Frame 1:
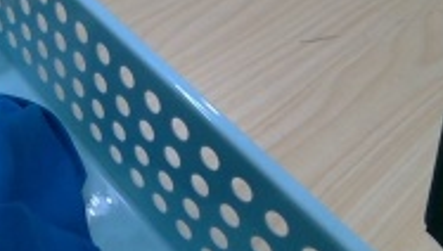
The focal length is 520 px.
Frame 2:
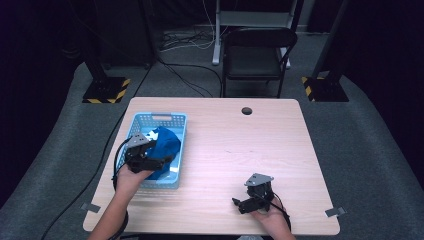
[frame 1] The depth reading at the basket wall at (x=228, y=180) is 17 centimeters.
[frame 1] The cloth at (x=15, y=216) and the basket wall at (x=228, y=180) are 7 centimeters apart.
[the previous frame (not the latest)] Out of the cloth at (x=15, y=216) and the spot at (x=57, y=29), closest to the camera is the cloth at (x=15, y=216).
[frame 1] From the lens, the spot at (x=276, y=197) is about 16 centimeters away.
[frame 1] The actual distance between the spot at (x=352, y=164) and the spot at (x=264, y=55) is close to 9 centimeters.
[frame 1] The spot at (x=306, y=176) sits 27 centimeters from the camera.
